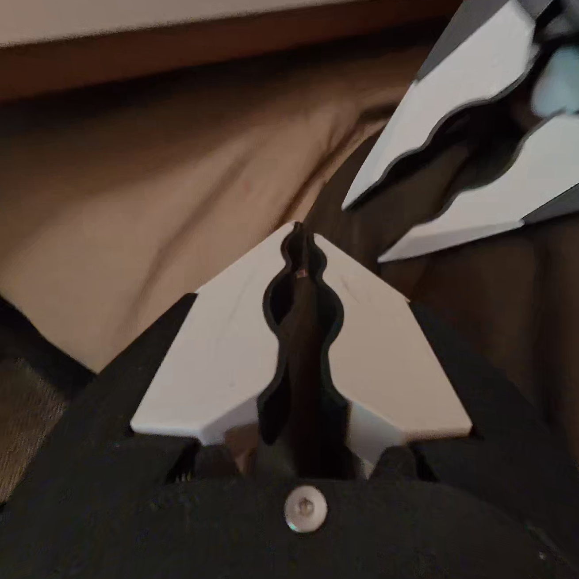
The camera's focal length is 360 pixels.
what is distance of the spot at (236, 217) to the camera
Give it in mm. Reply in plain English.
It's 204 mm away.

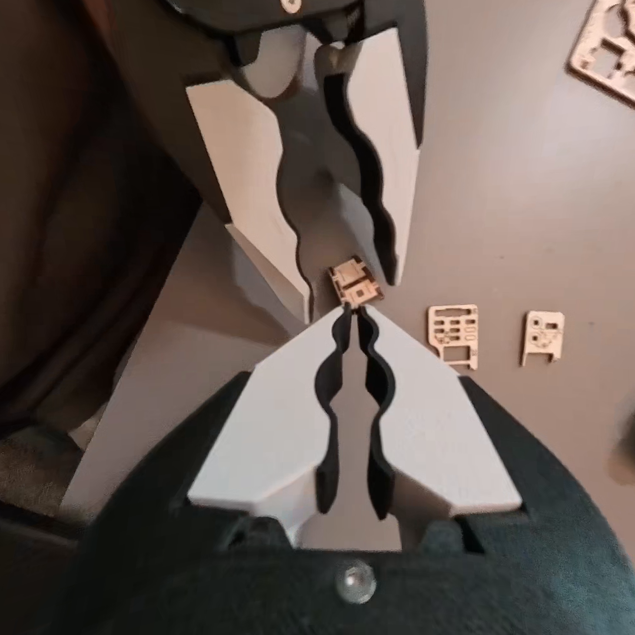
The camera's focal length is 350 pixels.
what is distance of the box located at (357, 288) to the camera
Give it in mm. Reply in plain English.
It's 180 mm away.

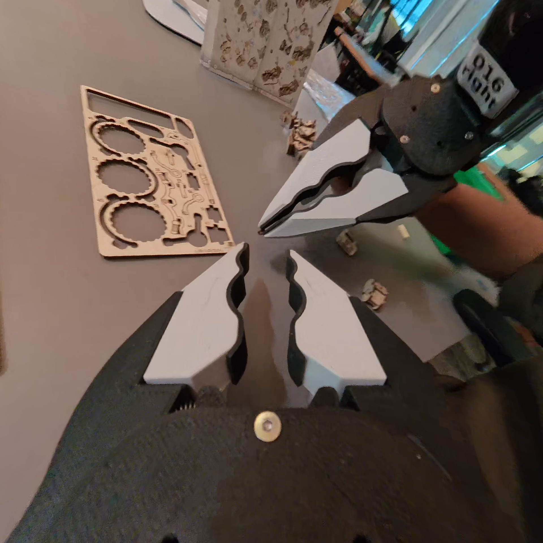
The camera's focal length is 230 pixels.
what is distance of the bench located at (44, 176) to the camera
Give it in mm. Reply in plain English.
It's 141 mm away.

